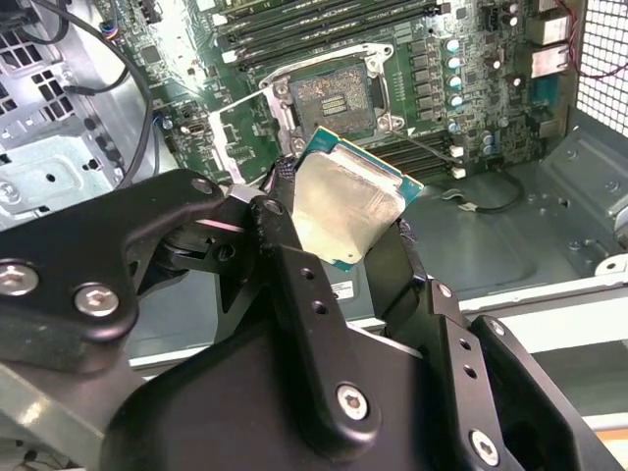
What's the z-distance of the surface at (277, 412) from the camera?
Depth: 2.4 in.
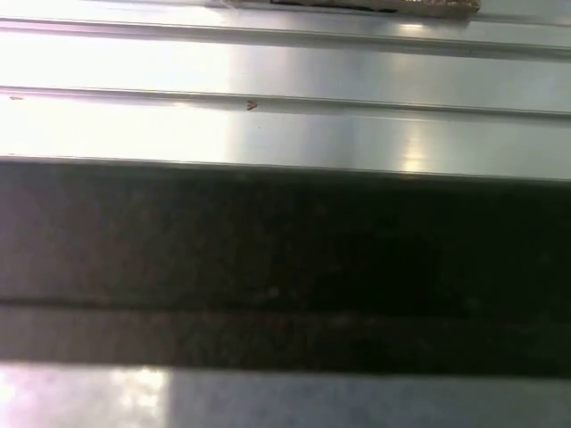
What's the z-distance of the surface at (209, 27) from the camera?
Depth: 7.9 in.
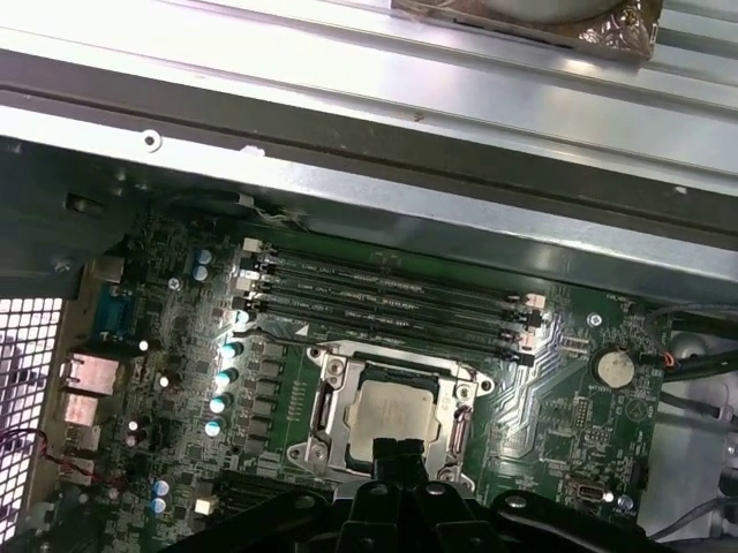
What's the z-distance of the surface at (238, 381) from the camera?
Depth: 9.7 in.
